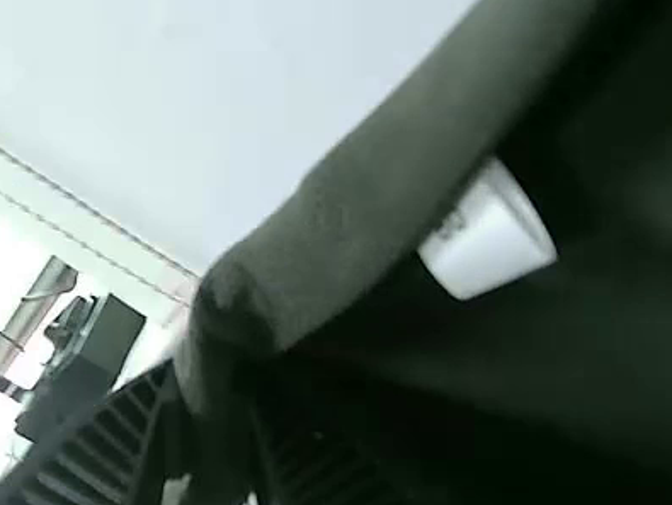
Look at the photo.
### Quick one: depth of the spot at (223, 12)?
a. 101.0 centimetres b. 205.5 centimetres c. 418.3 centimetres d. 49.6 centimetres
d

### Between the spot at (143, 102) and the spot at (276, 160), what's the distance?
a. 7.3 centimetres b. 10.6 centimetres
b

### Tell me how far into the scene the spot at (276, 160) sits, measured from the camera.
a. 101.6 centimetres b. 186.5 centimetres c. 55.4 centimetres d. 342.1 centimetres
c

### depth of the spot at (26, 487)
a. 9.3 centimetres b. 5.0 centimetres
a

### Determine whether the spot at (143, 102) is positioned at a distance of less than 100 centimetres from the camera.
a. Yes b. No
a

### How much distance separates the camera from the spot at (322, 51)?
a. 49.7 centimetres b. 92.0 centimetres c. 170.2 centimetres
a

